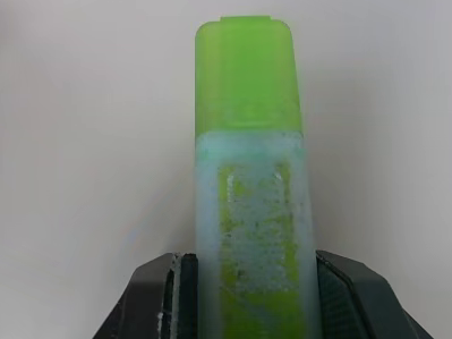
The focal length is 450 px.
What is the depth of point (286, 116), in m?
0.092
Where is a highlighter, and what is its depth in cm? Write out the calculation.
Pixel: (256, 255)
Edges: (199, 258), (315, 253)
Span in pixels = sqrt((315 - 199)^2 + (258 - 253)^2) = 116 px
Real span: about 2.2 cm
Depth = focal length * real span / span in pixels = 450 * 2.2 / 116 = 8.5 cm
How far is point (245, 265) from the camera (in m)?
0.082
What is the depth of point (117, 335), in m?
0.066
